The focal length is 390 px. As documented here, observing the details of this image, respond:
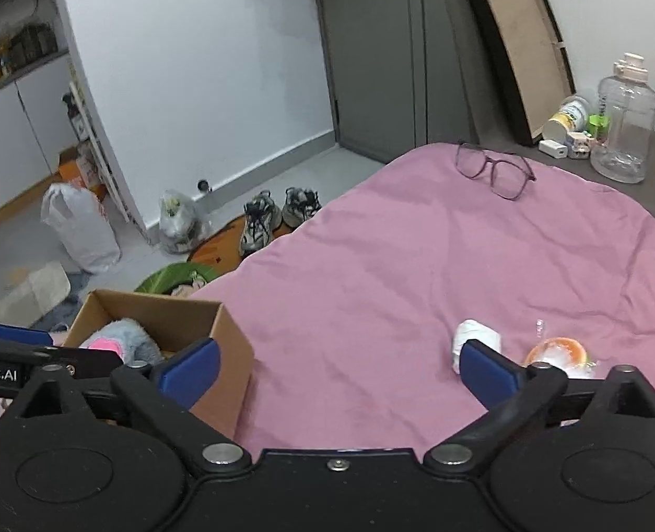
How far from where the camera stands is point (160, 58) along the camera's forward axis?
1.062m

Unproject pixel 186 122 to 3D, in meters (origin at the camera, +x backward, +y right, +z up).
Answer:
(-1.241, -0.499, 0.497)

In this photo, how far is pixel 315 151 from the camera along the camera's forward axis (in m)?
1.669

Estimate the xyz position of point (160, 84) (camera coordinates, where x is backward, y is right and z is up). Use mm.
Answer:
(-1112, -559, 595)

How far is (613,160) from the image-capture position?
1.775ft

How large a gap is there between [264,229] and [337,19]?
87.6 cm

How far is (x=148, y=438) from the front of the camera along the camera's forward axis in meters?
0.059

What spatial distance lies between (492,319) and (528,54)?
2.116ft

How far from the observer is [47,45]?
1.669 m

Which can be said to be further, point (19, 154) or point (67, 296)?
point (19, 154)

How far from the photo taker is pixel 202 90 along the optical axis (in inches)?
48.11

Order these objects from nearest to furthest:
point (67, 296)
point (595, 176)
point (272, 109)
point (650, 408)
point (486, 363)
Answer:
point (650, 408)
point (486, 363)
point (595, 176)
point (67, 296)
point (272, 109)

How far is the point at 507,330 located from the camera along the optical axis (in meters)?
0.350

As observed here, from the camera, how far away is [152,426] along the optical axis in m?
0.066

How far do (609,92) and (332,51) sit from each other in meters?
1.203

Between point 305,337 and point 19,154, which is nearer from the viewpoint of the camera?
point 305,337

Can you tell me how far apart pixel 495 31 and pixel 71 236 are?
1.361 metres
